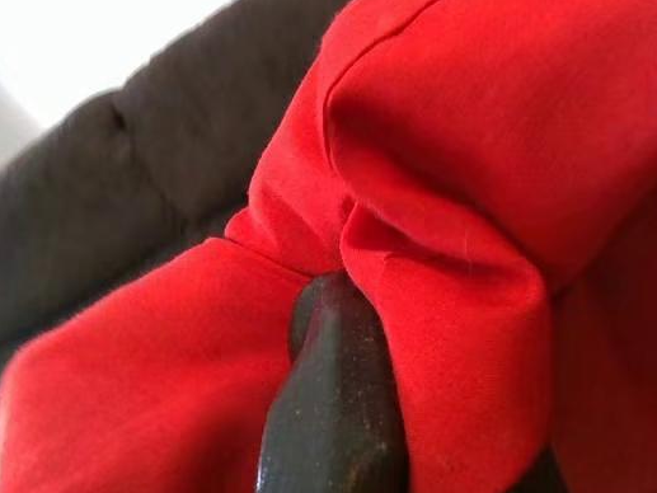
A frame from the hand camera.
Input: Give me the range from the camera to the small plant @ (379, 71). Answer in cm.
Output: Can't see any small plant
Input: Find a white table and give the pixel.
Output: Not in this picture
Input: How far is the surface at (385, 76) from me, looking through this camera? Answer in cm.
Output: 6.2 cm
